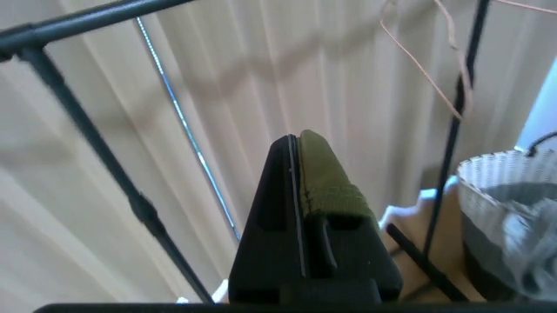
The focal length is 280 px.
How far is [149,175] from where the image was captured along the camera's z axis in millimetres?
777

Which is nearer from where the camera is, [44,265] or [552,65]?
[44,265]

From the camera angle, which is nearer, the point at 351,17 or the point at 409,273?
the point at 351,17

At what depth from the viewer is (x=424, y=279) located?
1053mm

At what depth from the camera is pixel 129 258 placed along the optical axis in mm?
906

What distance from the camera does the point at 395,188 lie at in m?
1.18

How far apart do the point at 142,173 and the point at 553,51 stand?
1471 mm

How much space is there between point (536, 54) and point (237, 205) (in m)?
1.22

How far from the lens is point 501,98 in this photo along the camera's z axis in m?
1.12

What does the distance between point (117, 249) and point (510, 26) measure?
56.42 inches

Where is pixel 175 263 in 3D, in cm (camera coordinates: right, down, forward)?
(-19.3, 21.4, 55.8)

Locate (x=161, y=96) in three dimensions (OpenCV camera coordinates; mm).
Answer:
(-245, -129, 624)

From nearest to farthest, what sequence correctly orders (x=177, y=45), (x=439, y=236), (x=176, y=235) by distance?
(x=177, y=45), (x=176, y=235), (x=439, y=236)

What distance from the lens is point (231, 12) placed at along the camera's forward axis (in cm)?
58.5

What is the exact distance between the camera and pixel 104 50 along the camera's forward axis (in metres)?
0.58

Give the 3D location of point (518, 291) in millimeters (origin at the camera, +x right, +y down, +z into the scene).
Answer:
(716, 402, 817)

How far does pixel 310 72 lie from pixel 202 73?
10.79 inches

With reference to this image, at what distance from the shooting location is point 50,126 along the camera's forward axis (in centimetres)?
61.5

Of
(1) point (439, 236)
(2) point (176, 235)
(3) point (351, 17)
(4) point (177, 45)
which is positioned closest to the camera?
(4) point (177, 45)

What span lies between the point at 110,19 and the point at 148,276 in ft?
3.04

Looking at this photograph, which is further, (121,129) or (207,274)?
(207,274)

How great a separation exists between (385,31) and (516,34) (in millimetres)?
556

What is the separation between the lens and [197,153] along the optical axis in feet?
2.43
